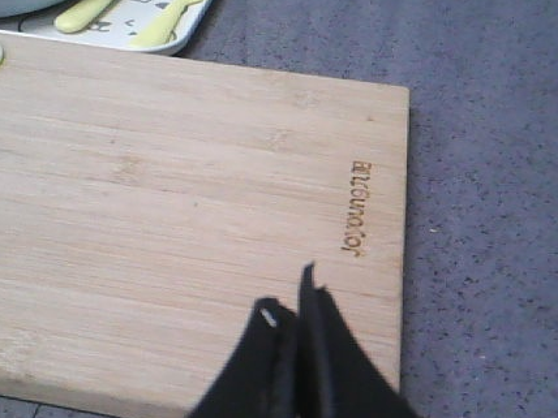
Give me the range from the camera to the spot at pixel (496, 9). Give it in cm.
Roughly 53.9 centimeters from the viewpoint.
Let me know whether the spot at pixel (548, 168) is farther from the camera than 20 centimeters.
Yes.
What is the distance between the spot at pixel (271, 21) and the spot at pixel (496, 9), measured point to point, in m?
0.196 meters
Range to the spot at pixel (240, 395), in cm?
Looks like 8.2 centimeters.
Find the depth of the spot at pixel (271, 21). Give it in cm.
It's roughly 49.9 centimeters from the lens.
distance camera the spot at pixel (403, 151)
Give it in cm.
It's roughly 35.2 centimeters from the lens.
